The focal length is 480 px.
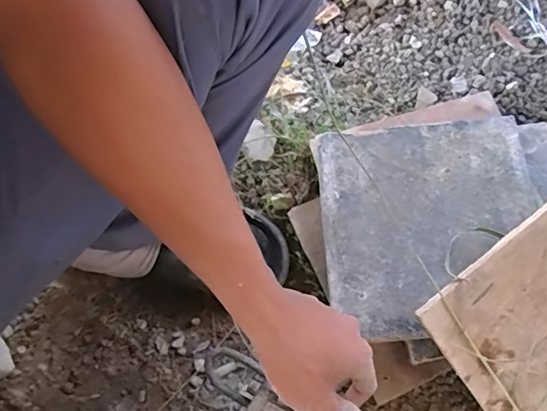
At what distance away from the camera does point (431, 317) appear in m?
0.449

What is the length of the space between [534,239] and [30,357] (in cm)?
57.9

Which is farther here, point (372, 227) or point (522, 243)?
point (372, 227)

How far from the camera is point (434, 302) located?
45.2 cm

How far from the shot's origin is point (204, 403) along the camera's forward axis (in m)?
0.577

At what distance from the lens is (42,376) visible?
23.91 inches

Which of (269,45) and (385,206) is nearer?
(269,45)

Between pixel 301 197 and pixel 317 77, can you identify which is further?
pixel 317 77

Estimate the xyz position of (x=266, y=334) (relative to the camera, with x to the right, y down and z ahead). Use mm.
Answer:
(-3, 90, 346)

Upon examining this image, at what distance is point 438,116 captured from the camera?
0.588 metres

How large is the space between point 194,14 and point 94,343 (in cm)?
45.0

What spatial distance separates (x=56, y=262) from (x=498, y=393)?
414 mm

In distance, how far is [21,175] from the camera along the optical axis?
37.3 centimetres

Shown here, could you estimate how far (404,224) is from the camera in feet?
1.751

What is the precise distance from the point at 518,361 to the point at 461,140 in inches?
10.04

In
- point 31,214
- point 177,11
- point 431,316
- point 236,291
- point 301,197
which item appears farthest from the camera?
point 301,197

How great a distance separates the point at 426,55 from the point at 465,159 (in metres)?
0.208

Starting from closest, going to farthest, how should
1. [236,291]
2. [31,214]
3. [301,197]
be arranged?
[236,291]
[31,214]
[301,197]

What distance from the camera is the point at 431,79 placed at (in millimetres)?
665

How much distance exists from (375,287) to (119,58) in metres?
0.357

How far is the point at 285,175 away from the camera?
637mm

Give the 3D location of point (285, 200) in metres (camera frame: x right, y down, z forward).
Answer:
(0.019, -0.007, 0.624)

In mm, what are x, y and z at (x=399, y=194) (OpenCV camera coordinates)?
(147, -13, 546)
